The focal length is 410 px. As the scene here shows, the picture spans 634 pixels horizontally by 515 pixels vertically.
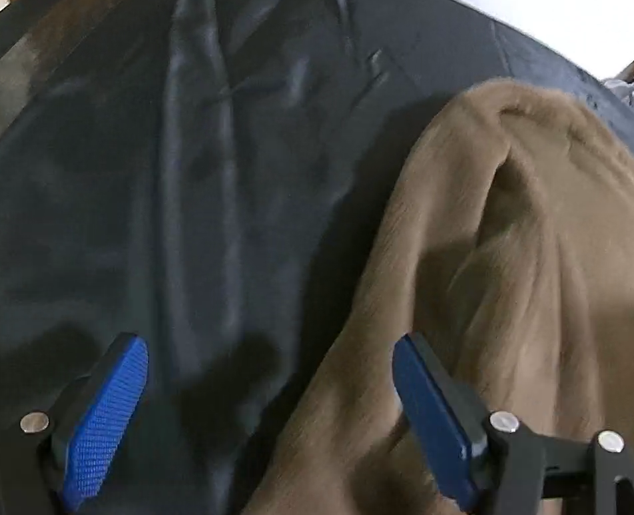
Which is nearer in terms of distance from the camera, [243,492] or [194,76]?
[243,492]

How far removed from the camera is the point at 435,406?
84 mm

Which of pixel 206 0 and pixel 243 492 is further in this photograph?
pixel 206 0

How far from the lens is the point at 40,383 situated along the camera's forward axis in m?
0.124

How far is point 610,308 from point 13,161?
35.4cm

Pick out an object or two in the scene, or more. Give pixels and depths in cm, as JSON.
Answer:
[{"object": "dark bed cover", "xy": [116, 190], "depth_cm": 16.9}]

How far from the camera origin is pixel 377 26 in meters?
0.303

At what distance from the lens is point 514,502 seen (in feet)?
0.175

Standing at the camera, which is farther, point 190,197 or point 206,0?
point 206,0

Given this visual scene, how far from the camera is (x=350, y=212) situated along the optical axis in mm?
202

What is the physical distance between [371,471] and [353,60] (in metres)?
0.253

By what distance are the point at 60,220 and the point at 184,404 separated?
0.314 ft

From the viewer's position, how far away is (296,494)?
0.127m

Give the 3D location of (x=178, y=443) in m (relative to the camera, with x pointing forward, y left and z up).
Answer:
(0.134, 0.049, -0.070)

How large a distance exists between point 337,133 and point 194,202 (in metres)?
0.094

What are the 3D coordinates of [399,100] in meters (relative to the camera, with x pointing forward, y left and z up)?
(0.258, -0.058, 0.104)

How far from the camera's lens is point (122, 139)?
181mm

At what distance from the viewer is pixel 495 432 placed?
0.072m
